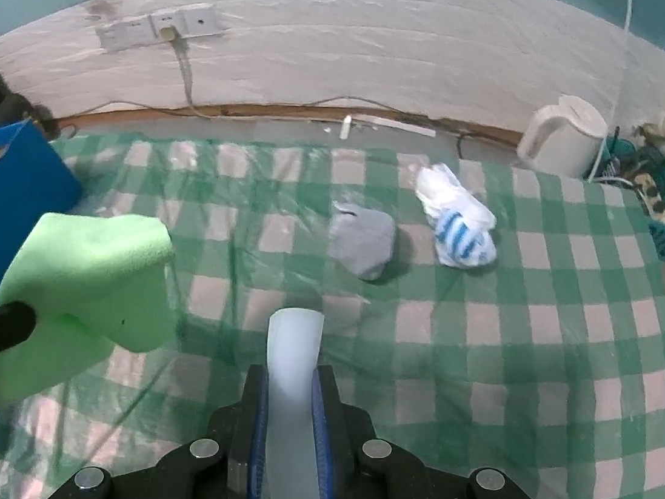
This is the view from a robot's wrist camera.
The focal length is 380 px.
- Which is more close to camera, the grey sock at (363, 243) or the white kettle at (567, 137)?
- the grey sock
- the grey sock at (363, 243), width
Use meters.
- about 0.049 meters
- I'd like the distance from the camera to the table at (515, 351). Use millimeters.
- about 256 millimeters
